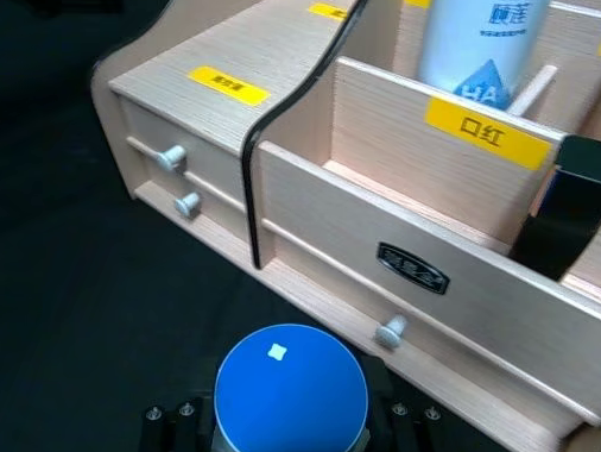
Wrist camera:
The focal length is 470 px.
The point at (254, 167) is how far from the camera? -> ~20.7 centimetres
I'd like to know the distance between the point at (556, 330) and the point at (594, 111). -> ~11.4 centimetres
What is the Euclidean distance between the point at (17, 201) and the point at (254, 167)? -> ~19.7 centimetres
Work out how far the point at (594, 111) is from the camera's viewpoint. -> ~21.5 centimetres
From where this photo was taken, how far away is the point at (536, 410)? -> ~19.5 centimetres
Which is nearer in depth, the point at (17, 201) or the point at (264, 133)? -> the point at (264, 133)
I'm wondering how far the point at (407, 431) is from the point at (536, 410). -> ~9.0 centimetres
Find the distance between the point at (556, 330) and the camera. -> ~15.5 centimetres
